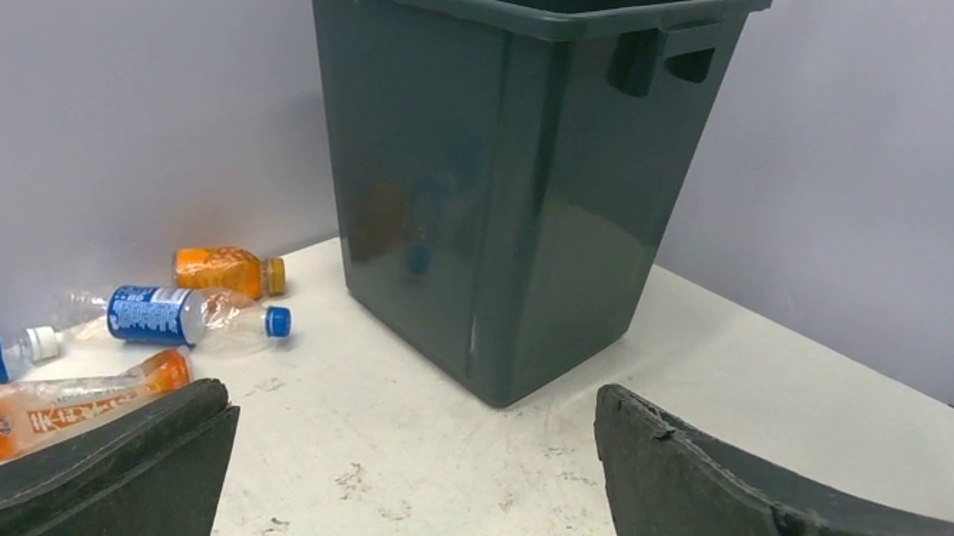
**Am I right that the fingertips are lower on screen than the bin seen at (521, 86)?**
Yes.

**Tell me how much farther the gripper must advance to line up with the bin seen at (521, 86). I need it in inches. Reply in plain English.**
I'd say 11 in.

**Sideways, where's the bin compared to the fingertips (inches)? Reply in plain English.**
Estimate: 2 in to the right.

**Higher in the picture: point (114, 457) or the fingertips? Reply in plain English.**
The fingertips are higher in the picture.

